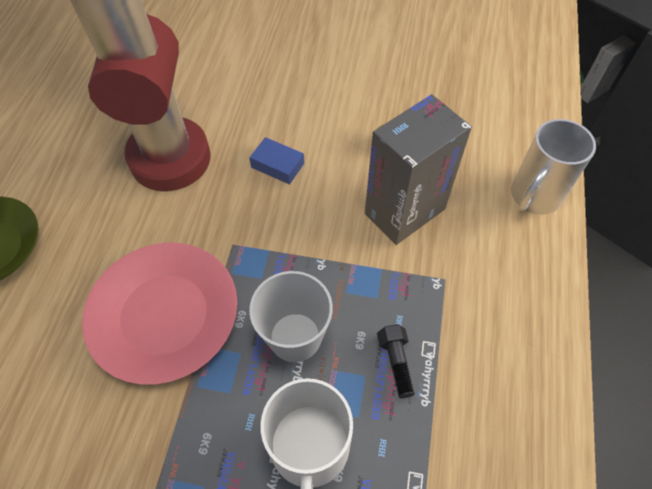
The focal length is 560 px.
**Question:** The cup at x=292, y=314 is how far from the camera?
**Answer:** 70.3 cm.

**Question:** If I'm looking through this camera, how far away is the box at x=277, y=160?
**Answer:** The depth is 80.1 cm.

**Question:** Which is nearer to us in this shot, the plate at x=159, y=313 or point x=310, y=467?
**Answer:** Point x=310, y=467 is the nearer one.

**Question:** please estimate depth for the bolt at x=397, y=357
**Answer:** Estimated at 65.4 cm.

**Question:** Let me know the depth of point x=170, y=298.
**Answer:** Approximately 71.6 cm.

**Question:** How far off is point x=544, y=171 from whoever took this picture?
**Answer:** 69.8 cm or so.

